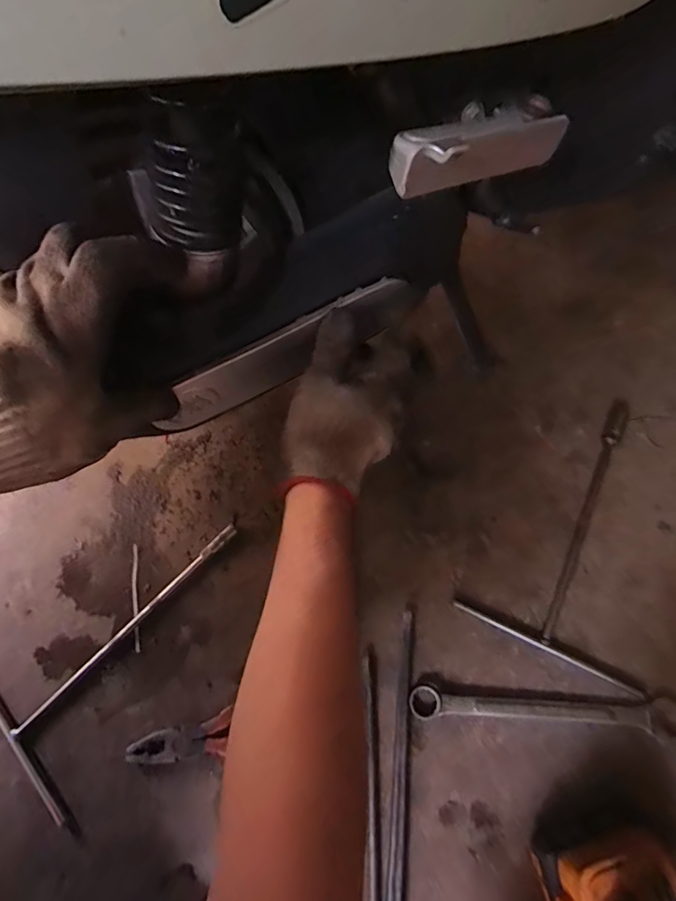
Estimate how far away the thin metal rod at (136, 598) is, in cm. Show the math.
Edges: (134, 543), (136, 653)
True span parallel to the image plane ≈ 12.4 cm
Span in the image = √((136 - 134)² + (653 - 543)²) = 110 px
Focal length ≈ 460 px
Distance = focal length · true span / span in the image = 460 · 12.4 / 110 = 51.9 cm
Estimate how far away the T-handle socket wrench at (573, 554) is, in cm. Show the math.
Edges: (620, 398), (637, 698)
True span parallel to the image plane ≈ 33.5 cm
Span in the image = √((637 - 620)² + (698 - 398)²) = 300 px
Distance = focal length · true span / span in the image = 460 · 33.5 / 300 = 51.4 cm
